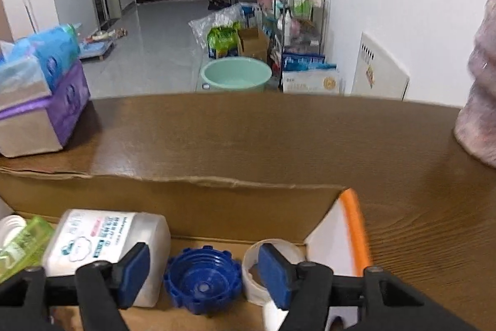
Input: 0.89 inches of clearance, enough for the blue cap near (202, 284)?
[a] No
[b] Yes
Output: a
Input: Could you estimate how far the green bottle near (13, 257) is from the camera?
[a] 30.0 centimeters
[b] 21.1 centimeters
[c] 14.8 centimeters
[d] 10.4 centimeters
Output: b
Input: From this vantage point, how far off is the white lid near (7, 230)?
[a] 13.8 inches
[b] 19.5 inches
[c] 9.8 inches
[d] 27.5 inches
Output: c
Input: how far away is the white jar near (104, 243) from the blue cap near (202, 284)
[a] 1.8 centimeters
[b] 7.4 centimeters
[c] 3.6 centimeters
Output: b
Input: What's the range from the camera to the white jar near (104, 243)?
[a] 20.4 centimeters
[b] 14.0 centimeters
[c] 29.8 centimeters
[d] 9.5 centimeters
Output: a
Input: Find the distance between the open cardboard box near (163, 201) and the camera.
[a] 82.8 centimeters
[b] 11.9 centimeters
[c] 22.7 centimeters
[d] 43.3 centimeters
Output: c
